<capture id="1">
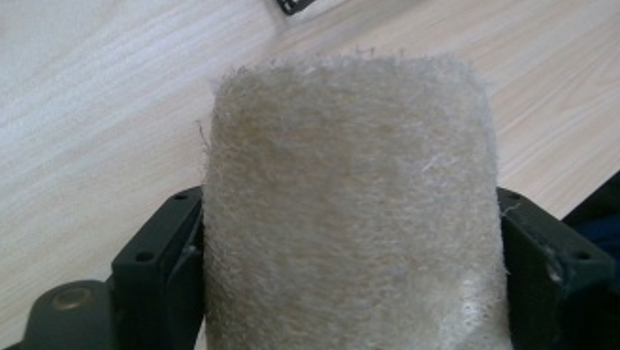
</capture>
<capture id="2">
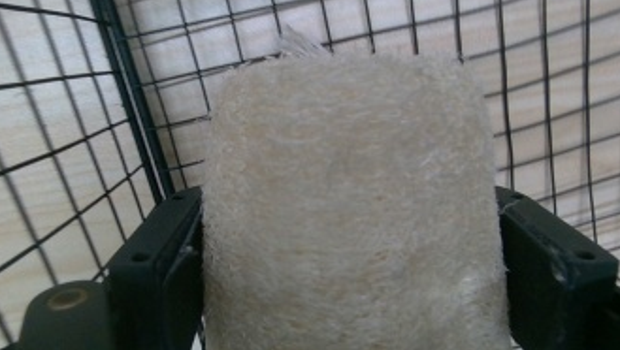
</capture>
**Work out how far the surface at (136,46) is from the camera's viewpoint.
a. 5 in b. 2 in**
a

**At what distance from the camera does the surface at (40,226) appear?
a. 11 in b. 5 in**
b

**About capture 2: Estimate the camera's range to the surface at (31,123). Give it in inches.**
5 in

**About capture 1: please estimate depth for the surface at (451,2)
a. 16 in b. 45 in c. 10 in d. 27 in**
c

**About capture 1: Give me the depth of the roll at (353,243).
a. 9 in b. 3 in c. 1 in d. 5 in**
b

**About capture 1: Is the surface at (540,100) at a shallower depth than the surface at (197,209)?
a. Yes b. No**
b

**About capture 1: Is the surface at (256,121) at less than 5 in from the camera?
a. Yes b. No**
a

